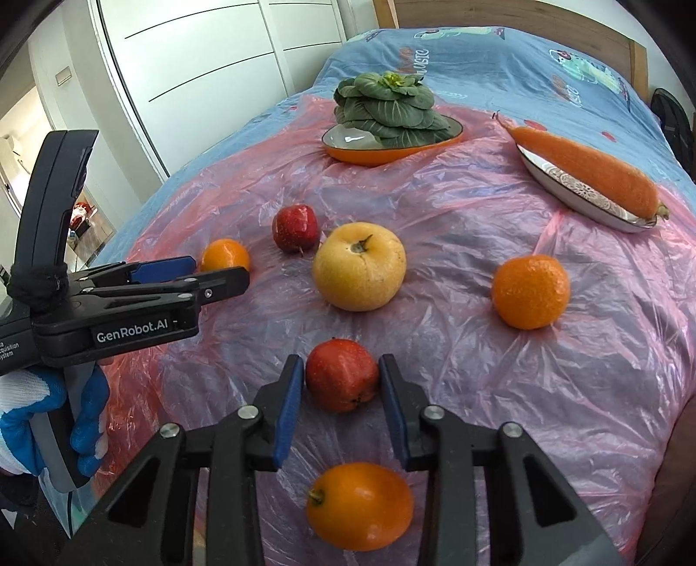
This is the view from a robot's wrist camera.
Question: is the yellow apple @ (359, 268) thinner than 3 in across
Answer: Yes

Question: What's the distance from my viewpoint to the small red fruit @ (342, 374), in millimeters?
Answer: Approx. 106 mm

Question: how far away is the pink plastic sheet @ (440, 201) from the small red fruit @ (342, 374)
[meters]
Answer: Approx. 0.145 m

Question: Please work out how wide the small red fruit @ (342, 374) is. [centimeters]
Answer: Approx. 3.1 cm

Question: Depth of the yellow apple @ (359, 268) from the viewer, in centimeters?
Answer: Approx. 13.6 cm

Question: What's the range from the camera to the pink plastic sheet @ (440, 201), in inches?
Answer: Approx. 7.1 in

